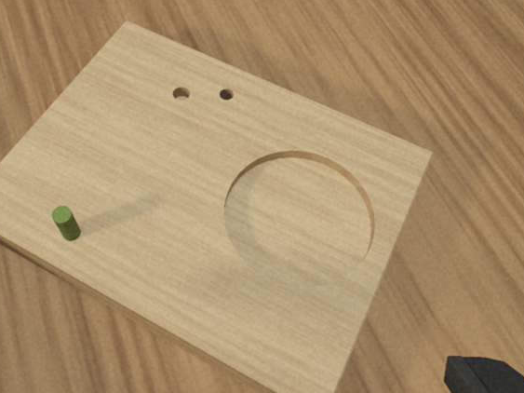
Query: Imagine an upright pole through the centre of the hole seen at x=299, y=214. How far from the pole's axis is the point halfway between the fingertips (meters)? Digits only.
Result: 0.05
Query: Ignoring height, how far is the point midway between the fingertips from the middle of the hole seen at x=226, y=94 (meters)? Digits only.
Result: 0.08
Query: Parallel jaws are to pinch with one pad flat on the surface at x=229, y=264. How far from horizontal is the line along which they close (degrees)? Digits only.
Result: 90
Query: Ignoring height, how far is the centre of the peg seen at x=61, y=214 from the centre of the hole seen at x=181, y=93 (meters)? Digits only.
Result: 0.05
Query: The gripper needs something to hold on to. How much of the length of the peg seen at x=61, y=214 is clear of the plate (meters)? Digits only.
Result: 0.01
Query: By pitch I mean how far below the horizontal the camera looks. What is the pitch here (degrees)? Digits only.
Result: 61
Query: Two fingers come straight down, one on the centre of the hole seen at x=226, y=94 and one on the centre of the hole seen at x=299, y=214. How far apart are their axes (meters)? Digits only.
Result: 0.04
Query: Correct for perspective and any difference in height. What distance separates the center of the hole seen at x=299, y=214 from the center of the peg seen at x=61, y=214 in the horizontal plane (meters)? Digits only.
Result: 0.06
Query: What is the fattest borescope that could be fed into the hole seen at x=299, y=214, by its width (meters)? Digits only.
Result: 0.04
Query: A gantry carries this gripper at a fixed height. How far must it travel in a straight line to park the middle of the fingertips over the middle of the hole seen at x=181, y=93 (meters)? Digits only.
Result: 0.08
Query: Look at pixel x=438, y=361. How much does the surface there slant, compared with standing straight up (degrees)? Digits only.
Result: 90
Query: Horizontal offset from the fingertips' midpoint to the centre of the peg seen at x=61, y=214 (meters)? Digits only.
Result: 0.05
